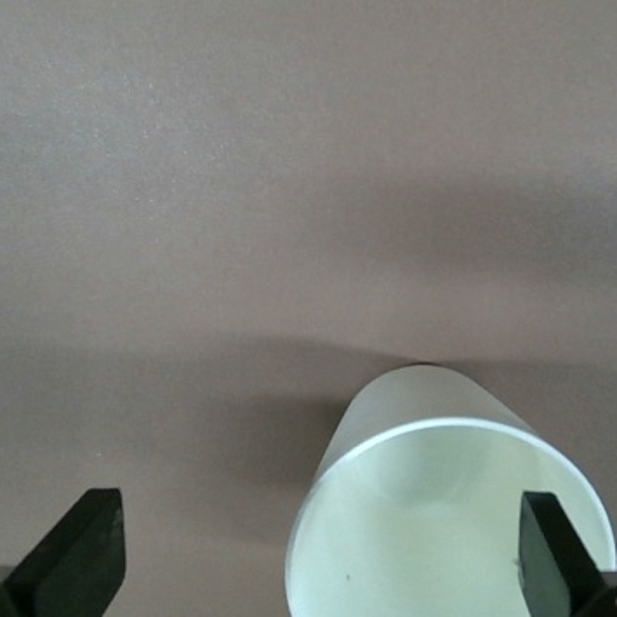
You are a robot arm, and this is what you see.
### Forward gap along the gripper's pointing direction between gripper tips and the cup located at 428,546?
Approximately 5.6cm.

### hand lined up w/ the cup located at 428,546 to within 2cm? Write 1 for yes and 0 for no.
0

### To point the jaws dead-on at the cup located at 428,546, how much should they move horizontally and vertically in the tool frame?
3.2cm to the right; 3.4cm down.

